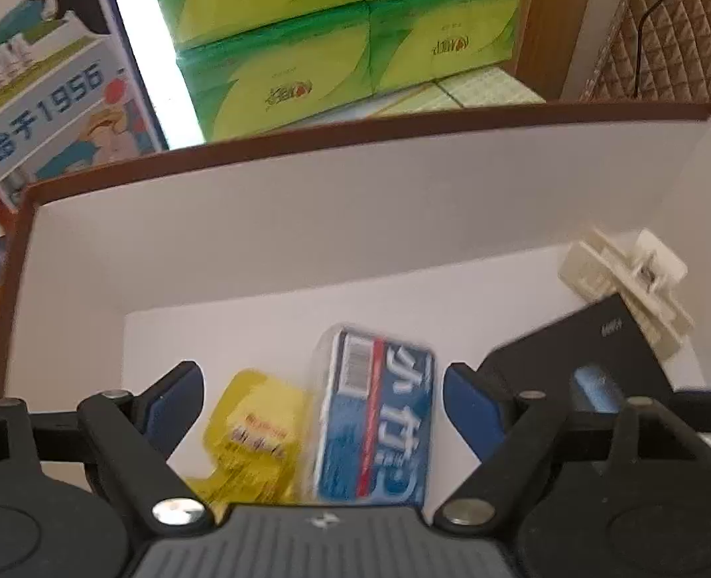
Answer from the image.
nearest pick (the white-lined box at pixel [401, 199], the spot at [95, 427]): spot at [95, 427]
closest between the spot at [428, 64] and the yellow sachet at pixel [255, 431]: yellow sachet at pixel [255, 431]
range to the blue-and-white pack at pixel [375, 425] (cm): 20.7
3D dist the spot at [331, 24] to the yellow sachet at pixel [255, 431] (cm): 25.1
